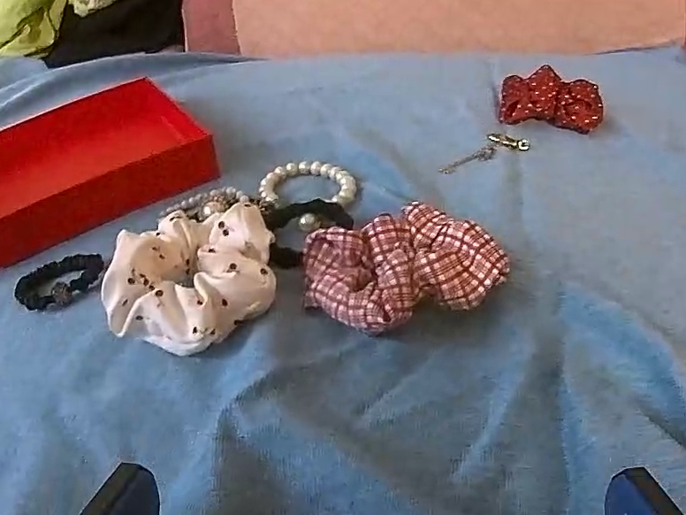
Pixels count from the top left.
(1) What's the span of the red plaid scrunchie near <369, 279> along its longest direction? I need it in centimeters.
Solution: About 9.1 cm
